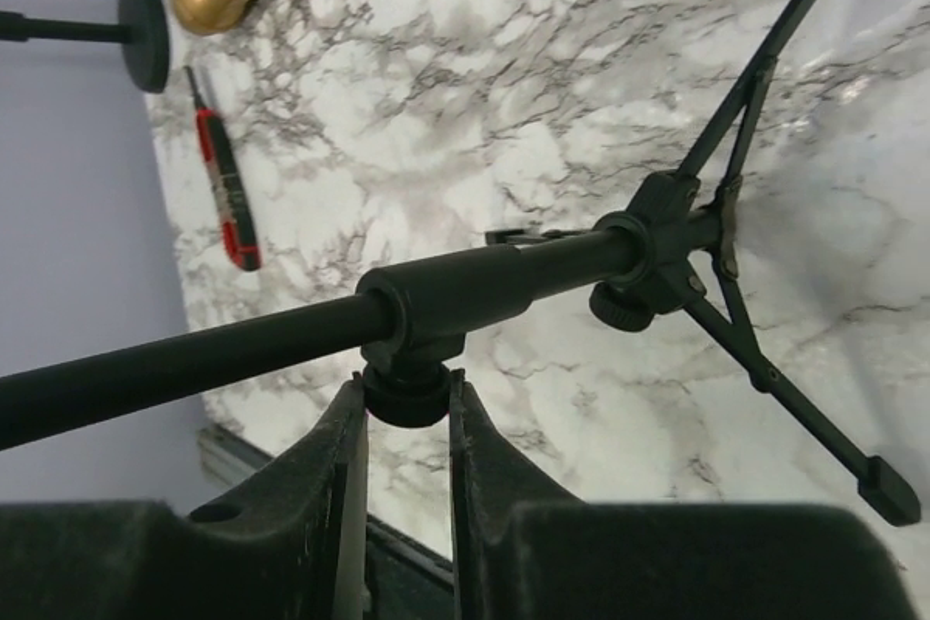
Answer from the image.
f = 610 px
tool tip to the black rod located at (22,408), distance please 3.2 inches
